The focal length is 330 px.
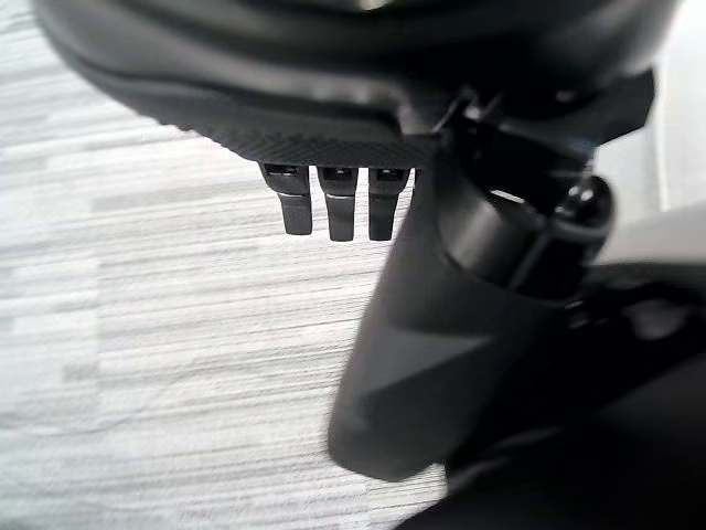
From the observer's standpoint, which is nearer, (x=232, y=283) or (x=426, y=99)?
(x=426, y=99)

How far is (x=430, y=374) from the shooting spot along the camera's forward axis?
72 millimetres

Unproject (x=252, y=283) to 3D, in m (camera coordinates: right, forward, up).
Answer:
(-0.212, 0.607, -0.009)

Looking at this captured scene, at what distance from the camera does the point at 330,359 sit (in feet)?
1.934

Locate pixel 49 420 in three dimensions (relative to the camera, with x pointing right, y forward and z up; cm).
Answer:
(-59.3, 61.3, -26.3)

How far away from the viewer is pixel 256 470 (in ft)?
1.925

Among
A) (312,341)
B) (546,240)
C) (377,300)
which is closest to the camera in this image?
(546,240)

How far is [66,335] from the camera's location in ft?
2.039

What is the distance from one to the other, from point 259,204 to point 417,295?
60.7 centimetres

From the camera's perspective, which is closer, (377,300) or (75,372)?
(377,300)

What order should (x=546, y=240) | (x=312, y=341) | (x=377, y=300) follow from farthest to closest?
(x=312, y=341) > (x=377, y=300) > (x=546, y=240)

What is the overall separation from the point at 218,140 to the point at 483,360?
0.222ft

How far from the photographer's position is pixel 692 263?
0.077m

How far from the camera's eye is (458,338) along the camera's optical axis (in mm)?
64

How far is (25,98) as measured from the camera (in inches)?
26.04

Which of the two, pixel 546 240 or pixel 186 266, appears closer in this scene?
pixel 546 240

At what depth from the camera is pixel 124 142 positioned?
0.639 meters

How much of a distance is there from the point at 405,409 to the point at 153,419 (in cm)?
69.2

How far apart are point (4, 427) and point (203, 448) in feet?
1.301

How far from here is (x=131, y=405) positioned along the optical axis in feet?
1.988

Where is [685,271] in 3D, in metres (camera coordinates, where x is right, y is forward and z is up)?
(0.071, 0.074, 0.002)

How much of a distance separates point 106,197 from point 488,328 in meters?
0.790

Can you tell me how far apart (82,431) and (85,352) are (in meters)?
0.142
